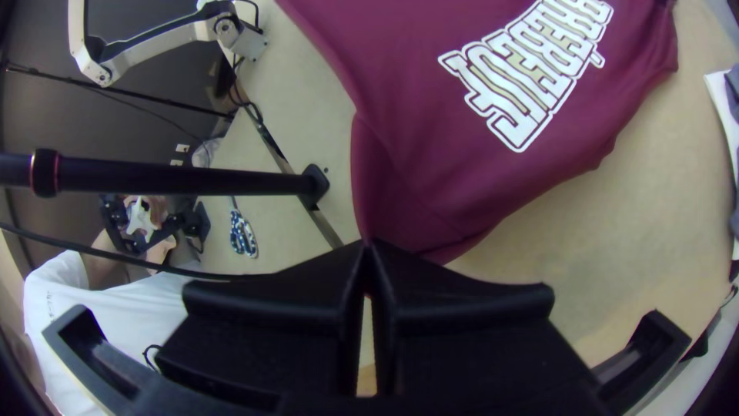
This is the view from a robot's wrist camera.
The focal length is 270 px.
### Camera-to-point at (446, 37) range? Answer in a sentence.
The depth is 19.7 cm.

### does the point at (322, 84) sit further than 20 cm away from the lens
Yes.

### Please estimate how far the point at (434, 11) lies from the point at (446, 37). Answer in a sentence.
I get 3.7 cm.

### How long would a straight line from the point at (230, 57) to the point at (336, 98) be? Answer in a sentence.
It's about 37.7 cm.

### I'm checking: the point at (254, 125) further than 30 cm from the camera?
Yes.

